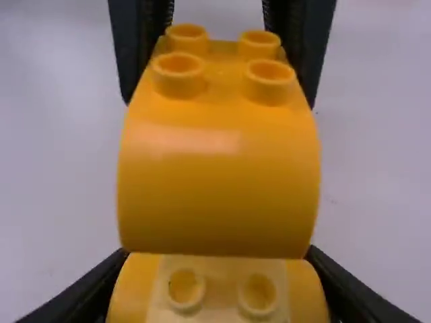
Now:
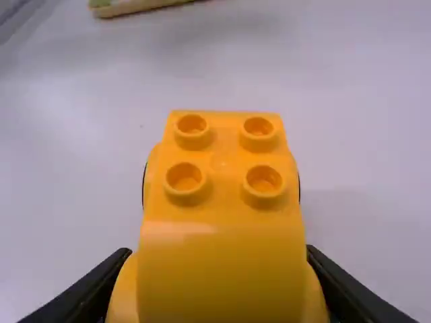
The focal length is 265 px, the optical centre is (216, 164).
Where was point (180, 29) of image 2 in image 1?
[224, 9]
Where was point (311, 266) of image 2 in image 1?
on the gripper
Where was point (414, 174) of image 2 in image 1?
out of view
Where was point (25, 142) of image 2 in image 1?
[13, 93]
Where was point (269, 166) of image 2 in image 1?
moved
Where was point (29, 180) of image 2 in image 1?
[5, 142]
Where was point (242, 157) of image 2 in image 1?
moved
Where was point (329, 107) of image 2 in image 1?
[395, 144]
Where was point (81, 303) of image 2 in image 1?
on the gripper
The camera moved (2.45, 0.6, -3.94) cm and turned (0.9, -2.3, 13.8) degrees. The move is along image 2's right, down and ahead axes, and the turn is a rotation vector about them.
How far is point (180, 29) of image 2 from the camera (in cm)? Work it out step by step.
Same point in image 1: (224, 9)
Lens distortion: small
Without the rotation = (224, 9) rotated by (-0.9, 2.3, -13.8) degrees = (198, 16)
Parallax in x = 198 − 180 = 18 px
Pixels from centre = 198 − 216 = -18 px
Depth = (focal length × move right − pixels from centre × move ahead) ÷ parallax = (265 × 2.45 − (-18) × (-3.94)) ÷ 18 = (649.25 − 70.92) ÷ 18 = 578.33 ÷ 18 = 32.1 cm
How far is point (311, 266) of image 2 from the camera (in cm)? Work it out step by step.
Same point in image 1: it moves with the camera, so can't triangulate
Depth by eye ≈ 7.5 cm
